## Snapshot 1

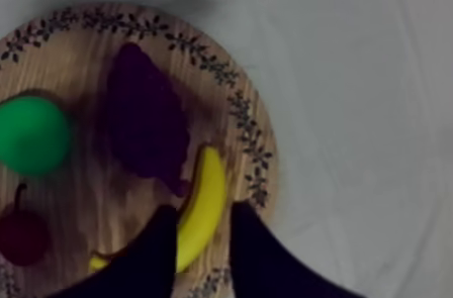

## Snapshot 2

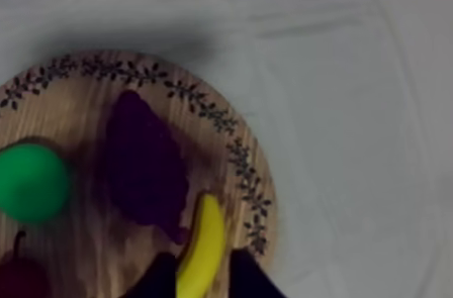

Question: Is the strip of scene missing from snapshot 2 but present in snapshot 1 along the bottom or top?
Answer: bottom

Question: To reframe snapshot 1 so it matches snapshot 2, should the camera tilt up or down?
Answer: up

